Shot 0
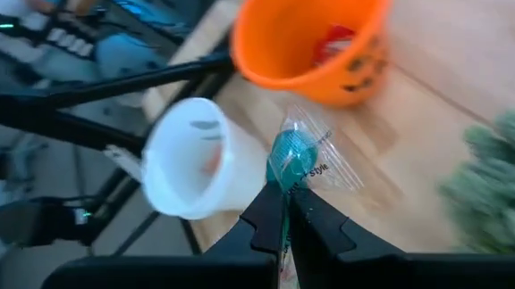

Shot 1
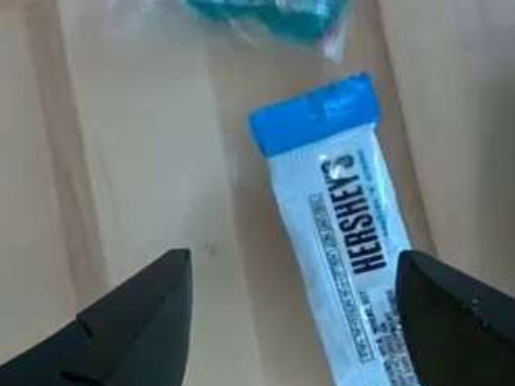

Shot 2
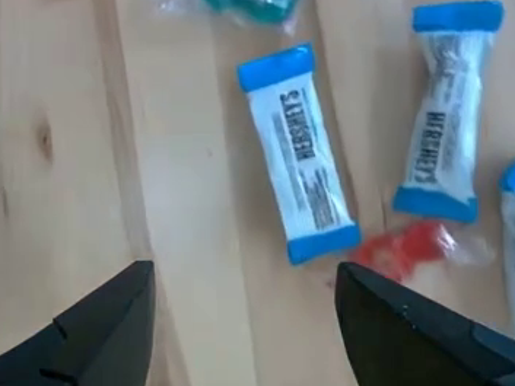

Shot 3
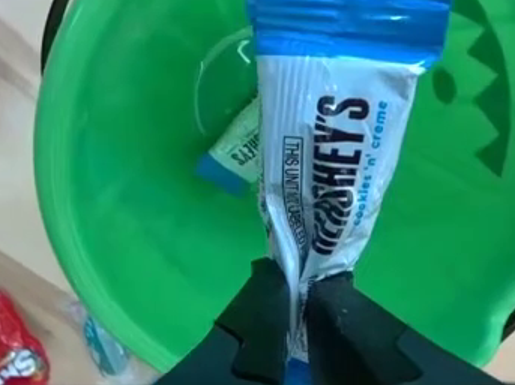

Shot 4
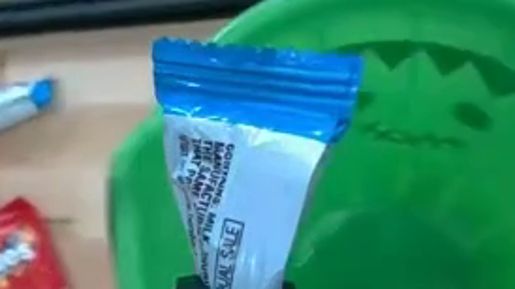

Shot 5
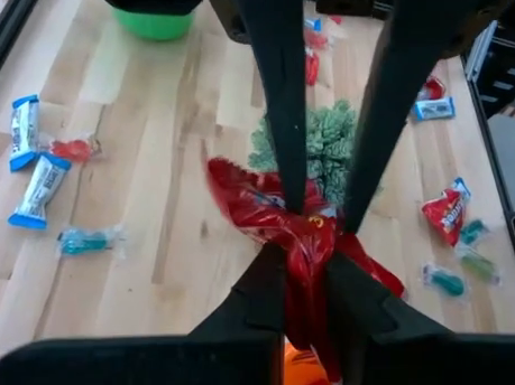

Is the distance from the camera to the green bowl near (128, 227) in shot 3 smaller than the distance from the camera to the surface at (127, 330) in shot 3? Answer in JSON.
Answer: {"result": false}
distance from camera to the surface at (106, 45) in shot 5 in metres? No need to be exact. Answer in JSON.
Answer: {"result_m": 0.51}
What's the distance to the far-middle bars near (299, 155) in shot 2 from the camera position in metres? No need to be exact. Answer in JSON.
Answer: {"result_m": 0.22}
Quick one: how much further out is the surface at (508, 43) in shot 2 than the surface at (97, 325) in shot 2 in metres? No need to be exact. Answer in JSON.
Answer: {"result_m": 0.15}
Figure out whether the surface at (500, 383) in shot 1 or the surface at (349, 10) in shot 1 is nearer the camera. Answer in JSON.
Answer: {"result": "surface at (500, 383) in shot 1"}
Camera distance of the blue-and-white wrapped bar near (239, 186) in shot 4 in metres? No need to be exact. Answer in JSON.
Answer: {"result_m": 0.09}
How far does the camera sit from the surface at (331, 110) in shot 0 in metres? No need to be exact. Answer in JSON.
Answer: {"result_m": 0.38}
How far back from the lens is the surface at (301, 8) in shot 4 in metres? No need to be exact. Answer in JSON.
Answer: {"result_m": 0.22}
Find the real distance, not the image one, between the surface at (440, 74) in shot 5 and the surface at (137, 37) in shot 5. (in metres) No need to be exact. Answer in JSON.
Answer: {"result_m": 0.53}
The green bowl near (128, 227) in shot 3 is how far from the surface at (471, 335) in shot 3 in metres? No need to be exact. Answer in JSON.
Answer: {"result_m": 0.12}
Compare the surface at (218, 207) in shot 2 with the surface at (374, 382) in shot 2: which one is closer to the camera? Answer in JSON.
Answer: {"result": "surface at (374, 382) in shot 2"}
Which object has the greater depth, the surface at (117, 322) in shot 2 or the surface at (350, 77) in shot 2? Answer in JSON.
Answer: {"result": "surface at (350, 77) in shot 2"}
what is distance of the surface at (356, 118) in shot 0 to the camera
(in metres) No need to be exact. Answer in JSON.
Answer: {"result_m": 0.36}
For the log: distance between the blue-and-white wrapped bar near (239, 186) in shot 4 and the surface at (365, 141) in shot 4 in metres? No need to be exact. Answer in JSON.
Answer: {"result_m": 0.21}
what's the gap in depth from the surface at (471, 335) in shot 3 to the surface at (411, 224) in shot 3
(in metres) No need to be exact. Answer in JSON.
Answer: {"result_m": 0.05}
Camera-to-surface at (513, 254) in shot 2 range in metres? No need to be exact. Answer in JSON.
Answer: {"result_m": 0.21}
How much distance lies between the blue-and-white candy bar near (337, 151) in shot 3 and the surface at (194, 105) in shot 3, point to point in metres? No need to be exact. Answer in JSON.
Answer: {"result_m": 0.17}
